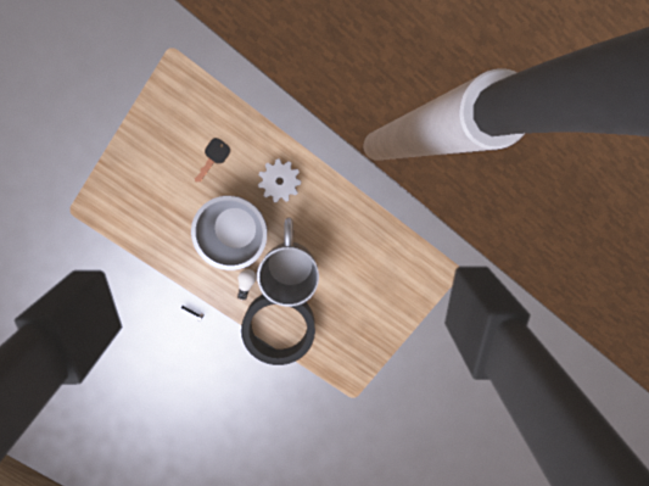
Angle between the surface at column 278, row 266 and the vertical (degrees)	90
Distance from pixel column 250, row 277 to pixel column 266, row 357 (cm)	11
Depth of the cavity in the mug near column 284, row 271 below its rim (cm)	5
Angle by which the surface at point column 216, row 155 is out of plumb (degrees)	89
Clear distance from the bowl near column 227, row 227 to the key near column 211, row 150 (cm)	3
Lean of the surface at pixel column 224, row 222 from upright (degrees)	89
